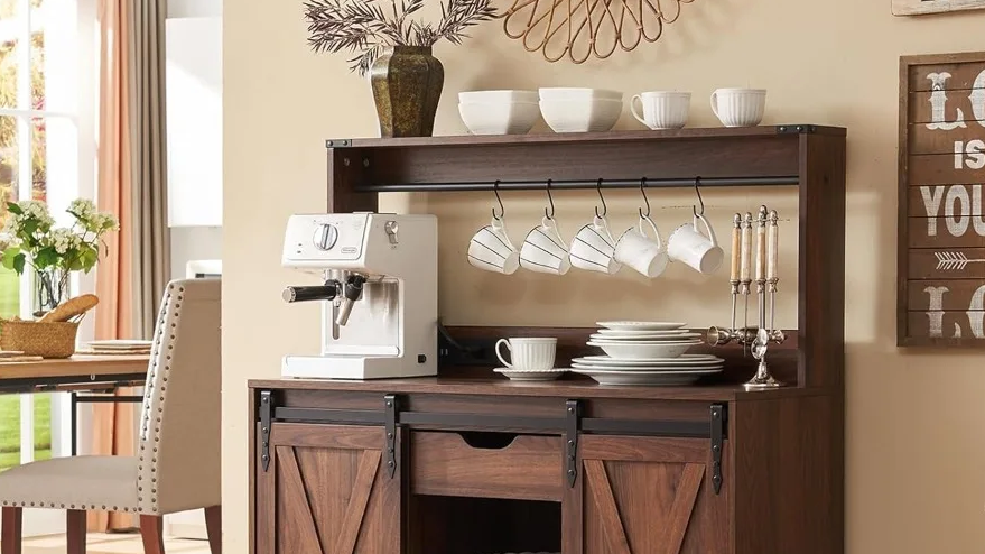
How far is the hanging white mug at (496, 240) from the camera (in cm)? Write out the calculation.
Endpoints: (494, 213), (494, 273)
True span ≈ 12.1 cm
Apparent span = 273 - 213 = 60 px
Focal length ≈ 3090 px
Distance from the camera = focal length × true span / apparent span = 3090 × 12.1 / 60 = 623.1 cm
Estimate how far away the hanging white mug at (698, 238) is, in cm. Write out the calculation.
Endpoints: (677, 227), (717, 270)
True span ≈ 11.1 cm
Apparent span = √((717 - 677)² + (270 - 227)²) = 59 px
Distance from the camera = focal length × true span / apparent span = 3090 × 11.1 / 59 = 581.3 cm
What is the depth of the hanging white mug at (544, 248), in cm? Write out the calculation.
Endpoints: (546, 214), (546, 273)
True span ≈ 11.7 cm
Apparent span = 273 - 214 = 59 px
Distance from the camera = focal length × true span / apparent span = 3090 × 11.7 / 59 = 612.8 cm
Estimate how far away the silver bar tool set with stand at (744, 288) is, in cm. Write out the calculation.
Endpoints: (748, 212), (748, 389)
True span ≈ 33.1 cm
Apparent span = 389 - 212 = 177 px
Distance from the camera = focal length × true span / apparent span = 3090 × 33.1 / 177 = 577.8 cm
